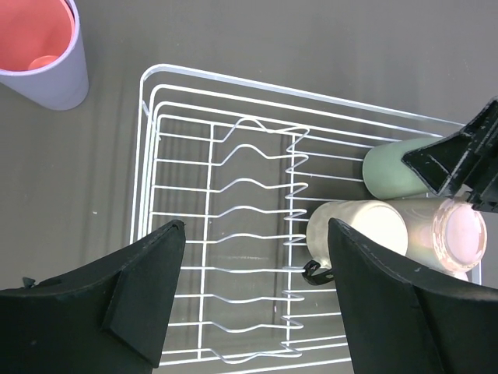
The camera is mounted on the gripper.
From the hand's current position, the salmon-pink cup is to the left.
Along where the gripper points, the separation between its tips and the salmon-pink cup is 220 mm.
